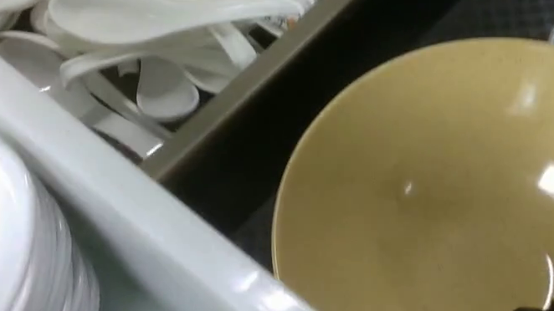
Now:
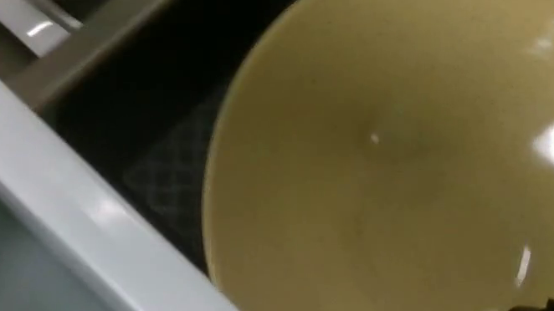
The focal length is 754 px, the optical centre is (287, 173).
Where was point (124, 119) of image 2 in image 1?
[217, 210]
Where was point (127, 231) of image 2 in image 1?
[212, 254]
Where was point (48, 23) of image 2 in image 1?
[157, 144]
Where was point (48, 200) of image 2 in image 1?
[157, 237]
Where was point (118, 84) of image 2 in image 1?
[211, 184]
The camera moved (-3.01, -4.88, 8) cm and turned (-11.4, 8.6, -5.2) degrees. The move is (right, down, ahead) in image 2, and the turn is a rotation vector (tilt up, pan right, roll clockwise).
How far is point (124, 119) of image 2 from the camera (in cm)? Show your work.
Match in image 1: (217, 210)
Lens distortion: small
Without the rotation = (217, 210) rotated by (11.4, -8.6, 5.2) degrees = (102, 46)
Parallax in y = 46 − 119 = -73 px
Pixels from centre = 46 − 173 = -127 px
Depth = (focal length × move down − pixels from centre × move ahead) ÷ parallax = (754 × (-4.88) − (-127) × 8) ÷ (-73) = (-3679.52 − (-1016)) ÷ (-73) = -2663.52 ÷ (-73) = 36.5 cm
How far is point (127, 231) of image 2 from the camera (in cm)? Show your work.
Match in image 1: (212, 254)
Lens distortion: small
Without the rotation = (212, 254) rotated by (11.4, -8.6, 5.2) degrees = (95, 91)
Parallax in y = 91 − 231 = -140 px
Pixels from centre = 91 − 173 = -82 px
Depth = (focal length × move down − pixels from centre × move ahead) ÷ parallax = (754 × (-4.88) − (-82) × 8) ÷ (-140) = (-3679.52 − (-656)) ÷ (-140) = -3023.52 ÷ (-140) = 21.6 cm
